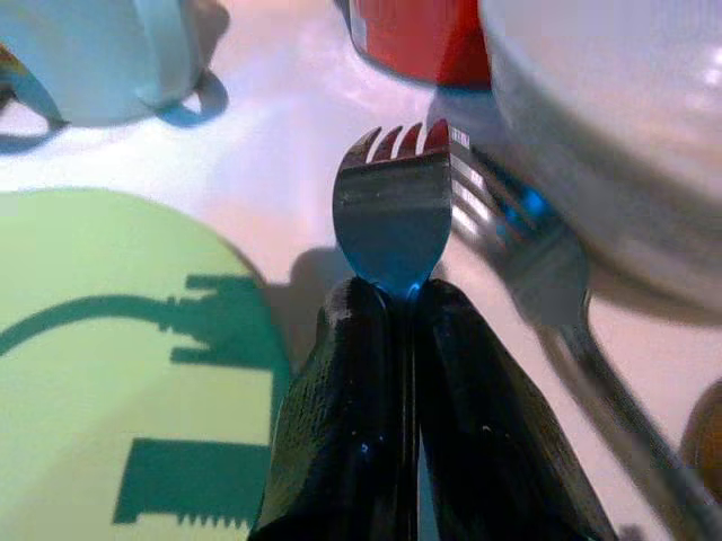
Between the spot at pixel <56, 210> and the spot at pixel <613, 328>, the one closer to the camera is the spot at pixel <613, 328>.
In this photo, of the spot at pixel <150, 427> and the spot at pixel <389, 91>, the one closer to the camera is the spot at pixel <150, 427>.
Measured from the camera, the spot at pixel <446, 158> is 106 mm away.
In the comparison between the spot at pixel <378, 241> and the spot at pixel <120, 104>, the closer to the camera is the spot at pixel <378, 241>.
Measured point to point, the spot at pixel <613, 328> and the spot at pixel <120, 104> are 179 mm apart.
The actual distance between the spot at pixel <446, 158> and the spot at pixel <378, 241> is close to 25 mm.
